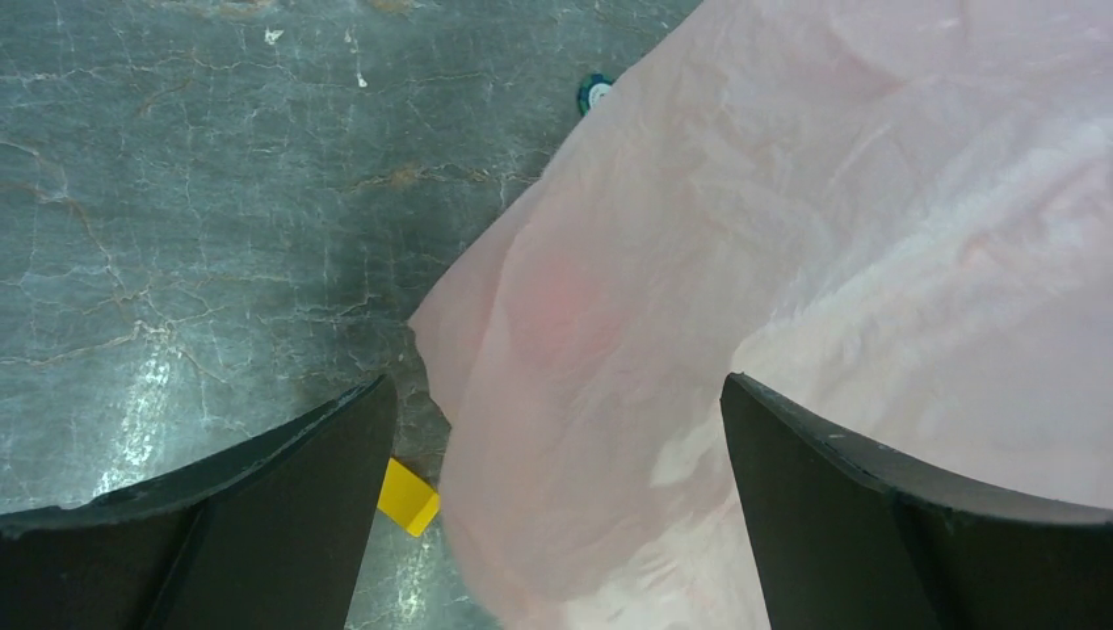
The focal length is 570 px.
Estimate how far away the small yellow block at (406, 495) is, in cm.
28.5
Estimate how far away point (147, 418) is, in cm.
26.8
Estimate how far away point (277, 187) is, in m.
0.297
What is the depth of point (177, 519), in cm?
6.5
